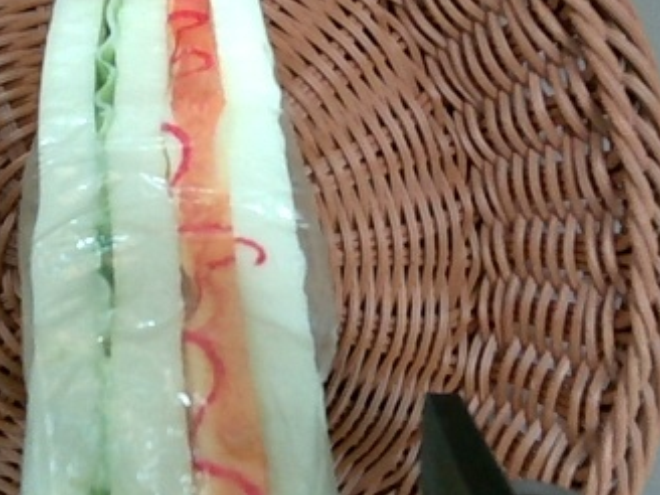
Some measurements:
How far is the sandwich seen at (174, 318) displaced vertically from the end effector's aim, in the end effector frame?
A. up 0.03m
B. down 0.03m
A.

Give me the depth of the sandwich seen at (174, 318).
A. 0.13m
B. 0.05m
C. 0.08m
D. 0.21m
A.

